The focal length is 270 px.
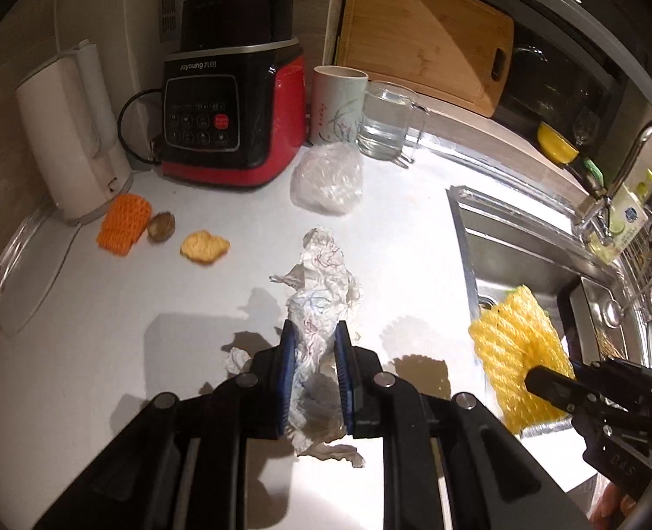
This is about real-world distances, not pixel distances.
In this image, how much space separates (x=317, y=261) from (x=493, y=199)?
45.8 cm

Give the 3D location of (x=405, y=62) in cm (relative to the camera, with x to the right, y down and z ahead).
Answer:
(17.6, -43.4, 43.2)

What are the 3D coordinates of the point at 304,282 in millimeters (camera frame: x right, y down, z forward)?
(-9, 7, 109)

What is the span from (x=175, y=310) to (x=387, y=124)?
0.410 meters

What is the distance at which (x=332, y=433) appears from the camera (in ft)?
0.315

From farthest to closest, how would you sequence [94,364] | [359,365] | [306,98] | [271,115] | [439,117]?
1. [439,117]
2. [306,98]
3. [271,115]
4. [94,364]
5. [359,365]

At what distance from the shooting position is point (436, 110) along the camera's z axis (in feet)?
1.368

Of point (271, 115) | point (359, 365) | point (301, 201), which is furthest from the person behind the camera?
point (301, 201)

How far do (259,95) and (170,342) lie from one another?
0.276m

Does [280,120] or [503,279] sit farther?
[503,279]

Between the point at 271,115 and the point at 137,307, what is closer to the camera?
the point at 137,307

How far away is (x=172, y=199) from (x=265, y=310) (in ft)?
0.717

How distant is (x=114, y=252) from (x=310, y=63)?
1.416 feet

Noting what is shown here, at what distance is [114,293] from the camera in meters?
0.222

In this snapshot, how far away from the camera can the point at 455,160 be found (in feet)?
1.522

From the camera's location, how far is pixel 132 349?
7.56 inches

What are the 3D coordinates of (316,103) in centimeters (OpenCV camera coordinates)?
(-1.2, -24.9, 35.6)

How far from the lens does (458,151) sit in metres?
0.459

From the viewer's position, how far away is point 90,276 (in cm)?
22.7

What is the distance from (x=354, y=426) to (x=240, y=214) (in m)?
0.291

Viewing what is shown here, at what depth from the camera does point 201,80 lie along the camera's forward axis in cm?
22.9

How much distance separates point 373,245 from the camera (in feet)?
0.998

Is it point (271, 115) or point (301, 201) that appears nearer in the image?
point (271, 115)
